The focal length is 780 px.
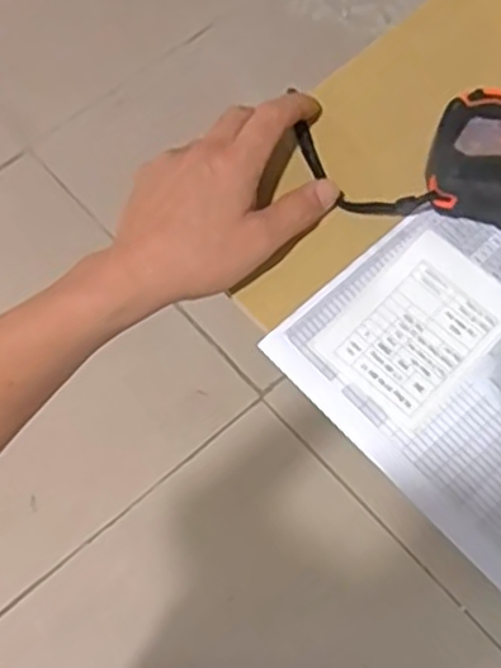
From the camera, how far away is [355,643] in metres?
1.35

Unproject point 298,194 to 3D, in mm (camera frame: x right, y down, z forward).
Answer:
(29, -82, 473)

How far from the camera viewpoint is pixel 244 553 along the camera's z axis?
1.44 metres

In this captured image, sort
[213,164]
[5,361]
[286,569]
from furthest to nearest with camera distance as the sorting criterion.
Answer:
[286,569], [213,164], [5,361]

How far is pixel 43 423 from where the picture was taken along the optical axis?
146.0 centimetres

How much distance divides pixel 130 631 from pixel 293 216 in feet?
3.71

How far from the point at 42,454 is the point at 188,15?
1098 millimetres

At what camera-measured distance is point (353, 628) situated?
1360 millimetres

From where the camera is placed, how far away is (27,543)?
1.44 metres

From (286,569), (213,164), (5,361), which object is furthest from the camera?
(286,569)

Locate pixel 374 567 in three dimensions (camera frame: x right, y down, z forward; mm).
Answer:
(231, 434, 1405)

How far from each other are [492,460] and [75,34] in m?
1.77

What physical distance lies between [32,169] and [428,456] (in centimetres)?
151.6

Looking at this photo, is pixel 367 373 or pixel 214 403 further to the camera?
pixel 214 403

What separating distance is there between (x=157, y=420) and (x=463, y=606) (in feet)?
2.21

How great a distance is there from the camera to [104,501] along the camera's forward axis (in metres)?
1.47

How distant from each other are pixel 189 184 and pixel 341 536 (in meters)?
1.10

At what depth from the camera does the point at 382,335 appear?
18.11 inches

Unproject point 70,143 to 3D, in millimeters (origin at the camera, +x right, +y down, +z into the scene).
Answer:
(-398, -416, 1780)

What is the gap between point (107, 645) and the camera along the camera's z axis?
4.490ft

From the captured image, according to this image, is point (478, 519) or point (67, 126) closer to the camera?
point (478, 519)

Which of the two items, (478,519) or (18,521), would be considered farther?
(18,521)

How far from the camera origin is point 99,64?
188.7 cm
